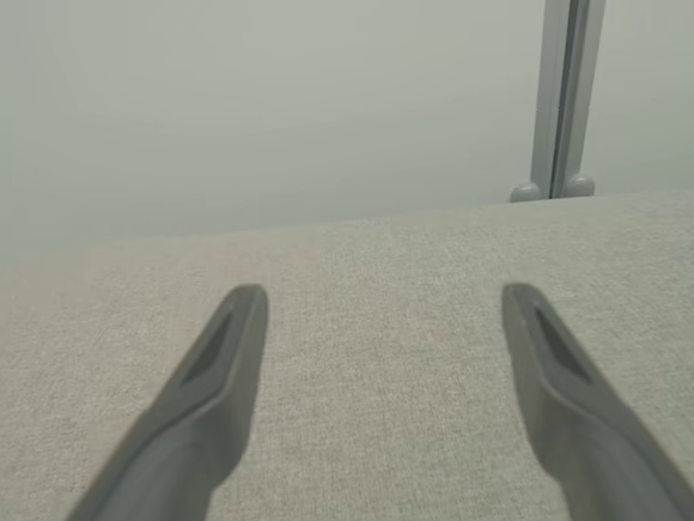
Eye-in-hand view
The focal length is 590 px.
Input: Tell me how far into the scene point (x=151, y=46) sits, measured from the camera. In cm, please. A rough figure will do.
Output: 61 centimeters
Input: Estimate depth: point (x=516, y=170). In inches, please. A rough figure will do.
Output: 28 inches
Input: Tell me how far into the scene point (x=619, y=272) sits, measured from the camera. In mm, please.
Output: 312 millimeters
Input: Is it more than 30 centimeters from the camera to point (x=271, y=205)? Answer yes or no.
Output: Yes
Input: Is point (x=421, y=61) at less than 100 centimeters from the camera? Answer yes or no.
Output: Yes
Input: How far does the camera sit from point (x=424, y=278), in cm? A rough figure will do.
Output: 33 centimeters
